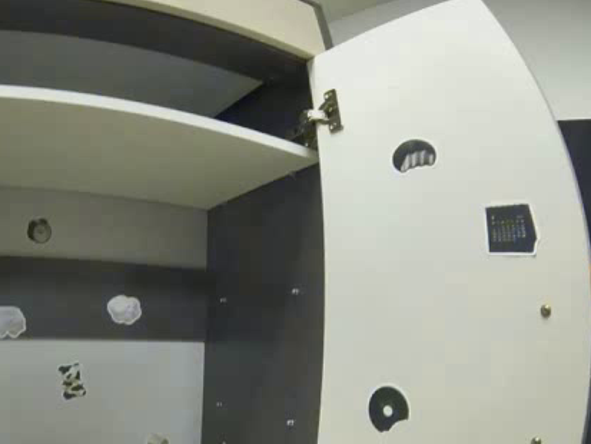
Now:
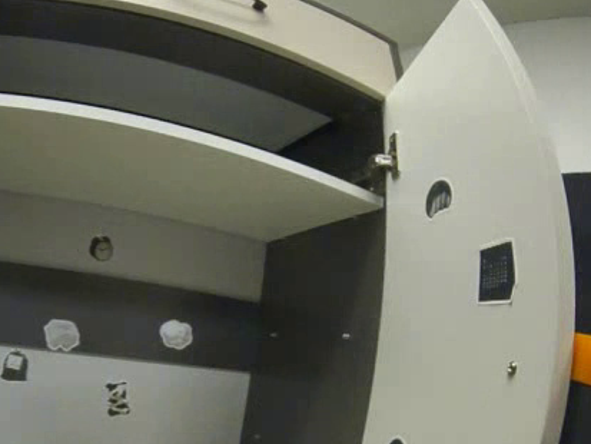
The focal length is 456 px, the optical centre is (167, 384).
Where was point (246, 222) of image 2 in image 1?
[185, 191]
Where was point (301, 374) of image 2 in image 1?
[255, 336]
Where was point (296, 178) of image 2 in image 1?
[233, 140]
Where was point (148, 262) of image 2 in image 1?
[88, 240]
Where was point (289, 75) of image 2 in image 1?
[214, 40]
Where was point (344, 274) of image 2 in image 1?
[286, 230]
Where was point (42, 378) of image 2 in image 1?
out of view
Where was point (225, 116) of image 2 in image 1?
[153, 88]
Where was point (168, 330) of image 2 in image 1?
[115, 306]
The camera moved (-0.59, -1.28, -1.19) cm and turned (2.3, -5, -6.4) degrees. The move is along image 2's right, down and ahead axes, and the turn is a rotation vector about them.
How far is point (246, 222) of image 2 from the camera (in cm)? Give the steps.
Match in image 1: (185, 191)
Lens distortion: too large to triangulate
Depth ~ 57.8 cm
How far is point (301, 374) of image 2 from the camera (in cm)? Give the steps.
Match in image 1: (255, 336)
Lens distortion: too large to triangulate
Depth ~ 53.8 cm
